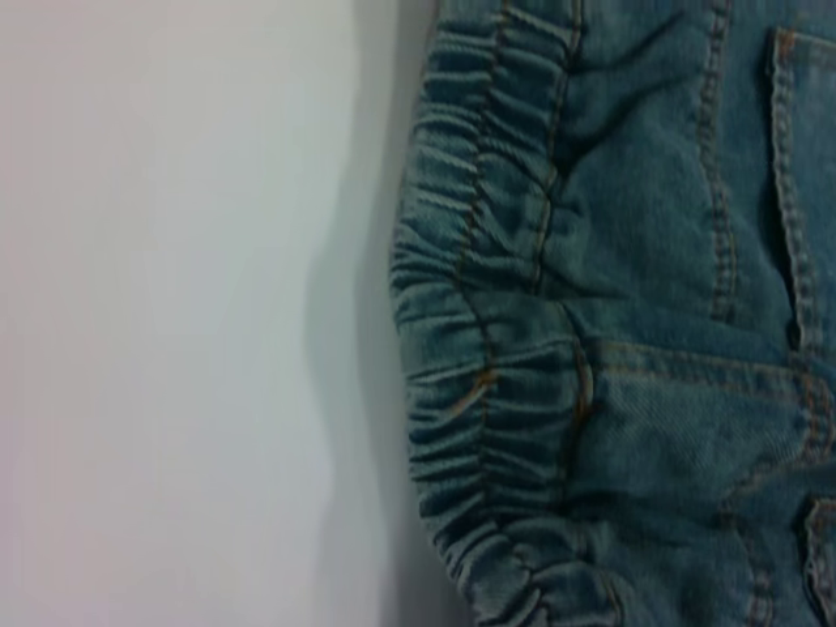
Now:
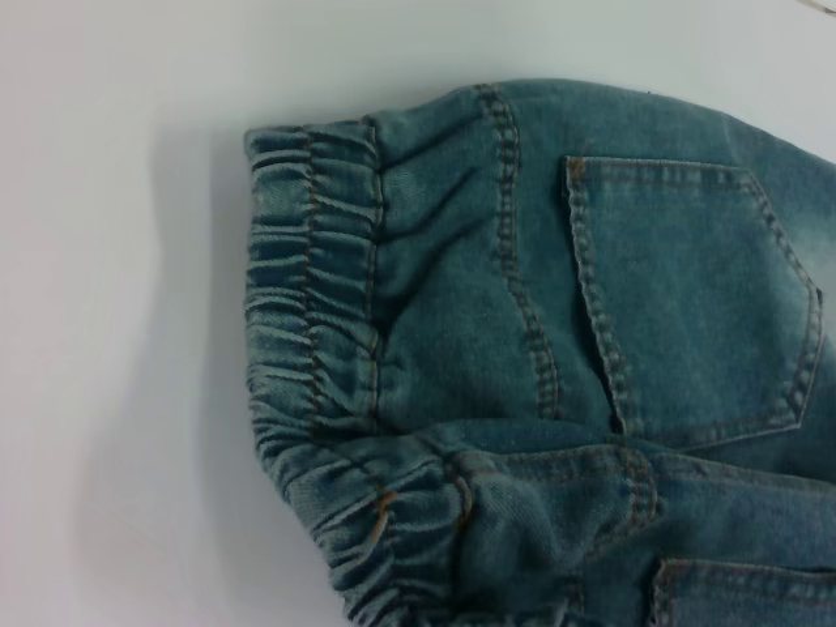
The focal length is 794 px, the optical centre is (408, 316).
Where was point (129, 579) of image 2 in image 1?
[275, 392]
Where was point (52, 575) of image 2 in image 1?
[198, 373]
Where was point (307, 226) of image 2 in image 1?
[494, 40]
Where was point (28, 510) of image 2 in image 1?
[179, 300]
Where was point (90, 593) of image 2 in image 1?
[235, 399]
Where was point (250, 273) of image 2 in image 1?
[426, 86]
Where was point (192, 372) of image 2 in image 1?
[355, 189]
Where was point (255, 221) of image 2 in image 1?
[439, 27]
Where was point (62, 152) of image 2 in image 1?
out of view
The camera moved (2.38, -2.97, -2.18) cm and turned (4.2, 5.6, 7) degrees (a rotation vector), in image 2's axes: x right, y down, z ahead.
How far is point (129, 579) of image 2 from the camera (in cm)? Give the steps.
Same point in image 1: (275, 392)
Lens distortion: small
With the camera's turn undone = (275, 392) rotated by (-4.2, -5.6, -7) degrees = (206, 474)
Parallax in y = 474 - 579 = -105 px
Pixels from centre = 474 - 316 = 158 px
Depth = (focal length · move down - pixels from centre · move ahead) / parallax = (794 · (-2.97) - 158 · (-2.18)) / (-105) = (-2358.18 - (-344.44)) / (-105) = -2013.74 / (-105) = 19.2 cm
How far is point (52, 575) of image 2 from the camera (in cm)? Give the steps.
Same point in image 1: (198, 373)
Lens distortion: small
With the camera's turn undone = (198, 373) rotated by (-4.2, -5.6, -7) degrees = (123, 466)
Parallax in y = 466 - 575 = -109 px
Pixels from centre = 466 - 316 = 150 px
Depth = (focal length · move down - pixels from centre · move ahead) / parallax = (794 · (-2.97) - 150 · (-2.18)) / (-109) = (-2358.18 - (-327)) / (-109) = -2031.18 / (-109) = 18.6 cm
